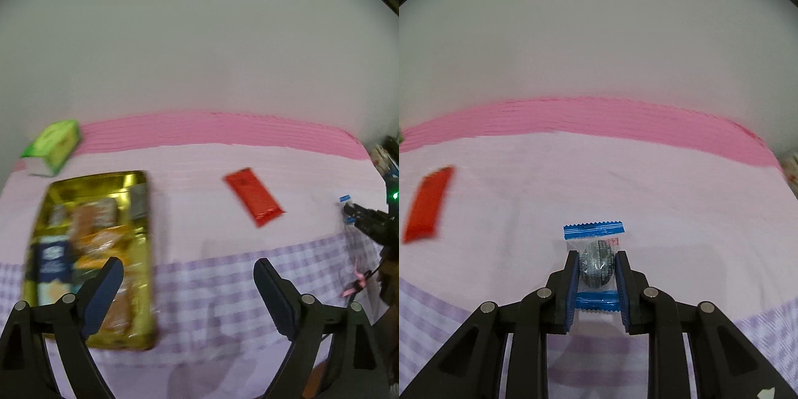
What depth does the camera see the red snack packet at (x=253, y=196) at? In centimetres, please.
30.8 cm
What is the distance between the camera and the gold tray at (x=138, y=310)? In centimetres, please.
19.0 cm
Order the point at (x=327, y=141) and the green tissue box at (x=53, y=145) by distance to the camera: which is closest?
The green tissue box at (x=53, y=145)
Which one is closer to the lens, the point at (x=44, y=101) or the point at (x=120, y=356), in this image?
The point at (x=120, y=356)
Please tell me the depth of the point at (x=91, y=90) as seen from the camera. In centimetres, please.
35.9 cm
